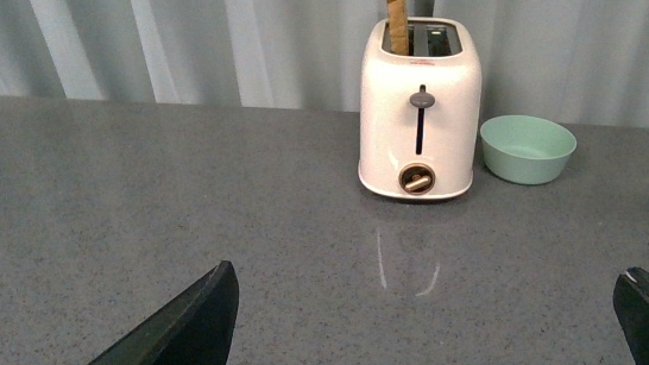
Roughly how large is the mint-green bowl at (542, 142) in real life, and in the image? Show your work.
Actual size ≈ 11.2 cm
Edges: (484, 149), (574, 149)
Size in pixels = 574 − 484 = 90 px
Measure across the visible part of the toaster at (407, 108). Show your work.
Actual size ≈ 12.4 cm
Edges: (360, 106), (477, 111)
Size in pixels = √((477 − 360)² + (111 − 106)²) = 117 px
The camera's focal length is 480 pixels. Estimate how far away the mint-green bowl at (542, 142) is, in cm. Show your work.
Depth = focal length × actual size / size in pixels = 480 × 11.2 / 90 = 59.7 cm
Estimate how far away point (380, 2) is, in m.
0.654
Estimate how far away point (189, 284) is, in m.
0.440
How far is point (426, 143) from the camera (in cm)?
49.7
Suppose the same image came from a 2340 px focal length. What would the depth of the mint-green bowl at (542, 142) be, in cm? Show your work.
Depth = focal length × actual size / size in pixels = 2340 × 11.2 / 90 = 291.2 cm
